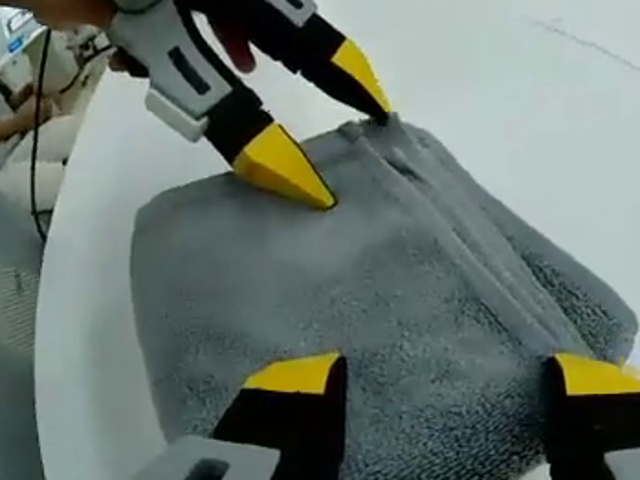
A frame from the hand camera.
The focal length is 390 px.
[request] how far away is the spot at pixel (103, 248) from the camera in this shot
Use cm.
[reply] ~27.1cm
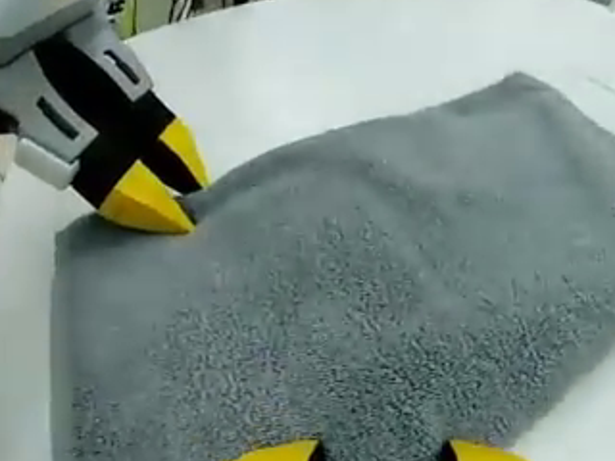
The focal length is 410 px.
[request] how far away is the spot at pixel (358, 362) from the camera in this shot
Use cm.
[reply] ~13.5cm
